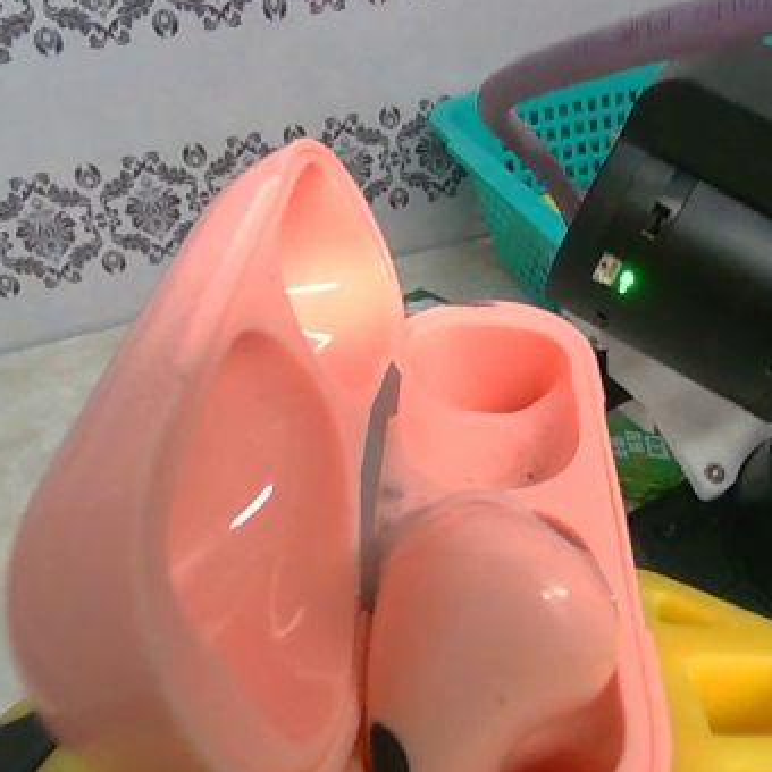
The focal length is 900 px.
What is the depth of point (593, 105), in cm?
58.6
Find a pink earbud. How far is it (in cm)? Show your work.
Position in the image: (496, 625)
Opposite edges: (368, 656), (613, 670)
Span in the image = √((613 − 368)² + (670 − 656)²) = 245 px
Physical span ≈ 1.6 cm
Depth = focal length × physical span ÷ span in the image = 900 × 1.6 ÷ 245 = 5.9 cm
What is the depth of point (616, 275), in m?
0.18
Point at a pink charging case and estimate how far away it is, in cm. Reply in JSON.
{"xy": [189, 625], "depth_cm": 4.8}
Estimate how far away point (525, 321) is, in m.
0.09
